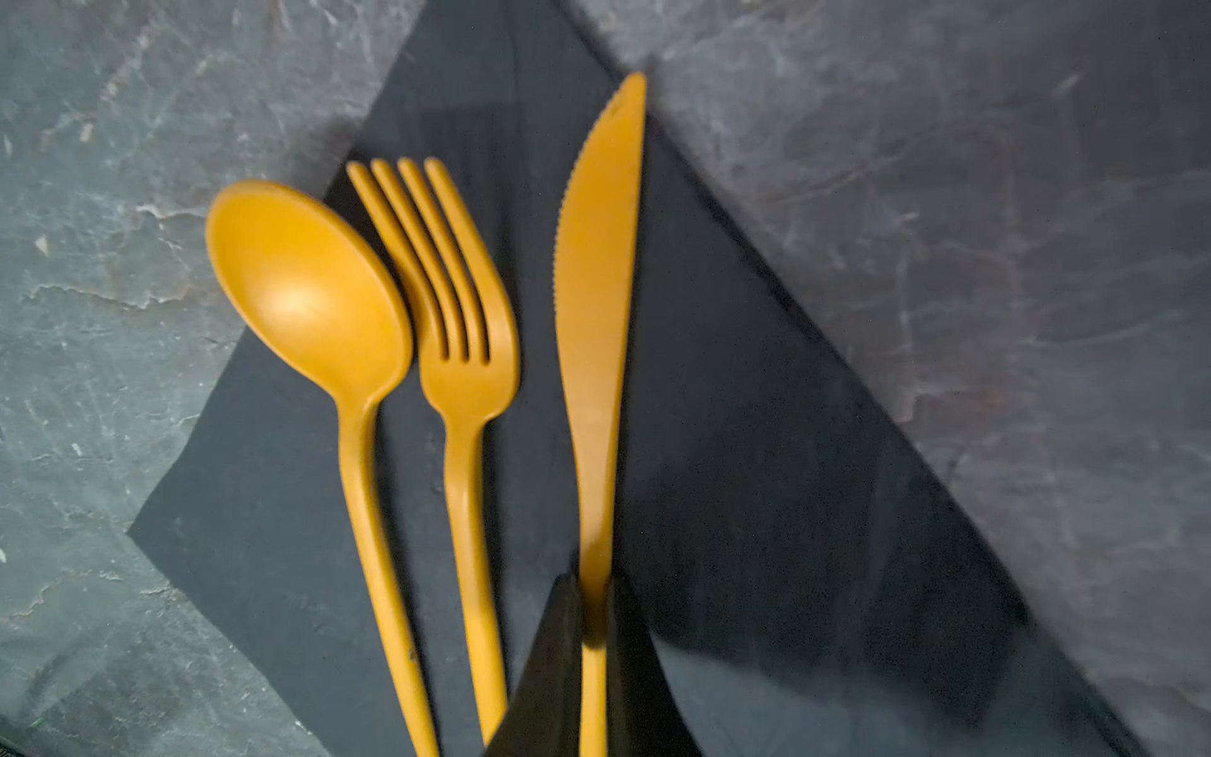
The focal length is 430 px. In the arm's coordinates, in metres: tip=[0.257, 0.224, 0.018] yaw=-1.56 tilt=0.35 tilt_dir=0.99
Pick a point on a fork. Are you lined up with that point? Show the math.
Fork: pixel (458, 367)
Where the gripper would land: (595, 589)
Offset right in the image ≈ -0.027 m
Offset up in the image ≈ 0.049 m
Image right, in the arm's axes = (cos(yaw), sin(yaw)) = (cos(-1.56), sin(-1.56)) = (0.011, -1.000)
Image up, in the arm's axes = (-sin(yaw), cos(yaw)) = (1.000, 0.011)
Move = offset right · image right + offset up · image up = -0.027 · (0.011, -1.000) + 0.049 · (1.000, 0.011) = (0.049, 0.028) m
New position = tip + move = (0.257, 0.224) + (0.049, 0.028) = (0.306, 0.252) m
Length of the move = √(0.049² + 0.028²) = 0.056 m
Lined up (within 0.02 m)? 0.056 ≥ 0.02, so no
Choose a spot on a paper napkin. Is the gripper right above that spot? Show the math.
Paper napkin: pixel (755, 458)
Where the gripper would land: (595, 589)
Offset right in the image ≈ 0.031 m
Offset up in the image ≈ 0.036 m
Image right, in the arm's axes = (cos(yaw), sin(yaw)) = (cos(-1.56), sin(-1.56)) = (0.011, -1.000)
Image up, in the arm's axes = (-sin(yaw), cos(yaw)) = (1.000, 0.011)
Move = offset right · image right + offset up · image up = 0.031 · (0.011, -1.000) + 0.036 · (1.000, 0.011) = (0.036, -0.031) m
New position = tip + move = (0.257, 0.224) + (0.036, -0.031) = (0.293, 0.193) m
Length of the move = √(0.036² + (-0.031)²) = 0.048 m
Lined up (within 0.02 m)? 0.048 ≥ 0.02, so no
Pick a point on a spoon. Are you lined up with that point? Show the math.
Spoon: pixel (307, 294)
Where the gripper would land: (595, 589)
Offset right in the image ≈ -0.056 m
Offset up in the image ≈ 0.063 m
Image right, in the arm's axes = (cos(yaw), sin(yaw)) = (cos(-1.56), sin(-1.56)) = (0.011, -1.000)
Image up, in the arm's axes = (-sin(yaw), cos(yaw)) = (1.000, 0.011)
Move = offset right · image right + offset up · image up = -0.056 · (0.011, -1.000) + 0.063 · (1.000, 0.011) = (0.062, 0.057) m
New position = tip + move = (0.257, 0.224) + (0.062, 0.057) = (0.319, 0.281) m
Length of the move = √(0.062² + 0.057²) = 0.084 m
Lined up (within 0.02 m)? 0.084 ≥ 0.02, so no
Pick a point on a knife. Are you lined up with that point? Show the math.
Knife: pixel (597, 294)
Where the gripper would land: (595, 589)
Offset right in the image ≈ 0.002 m
Offset up in the image ≈ 0.064 m
Image right, in the arm's axes = (cos(yaw), sin(yaw)) = (cos(-1.56), sin(-1.56)) = (0.011, -1.000)
Image up, in the arm's axes = (-sin(yaw), cos(yaw)) = (1.000, 0.011)
Move = offset right · image right + offset up · image up = 0.002 · (0.011, -1.000) + 0.064 · (1.000, 0.011) = (0.064, -0.001) m
New position = tip + move = (0.257, 0.224) + (0.064, -0.001) = (0.321, 0.223) m
Length of the move = √(0.064² + (-0.001)²) = 0.064 m
Lined up (within 0.02 m)? 0.064 ≥ 0.02, so no
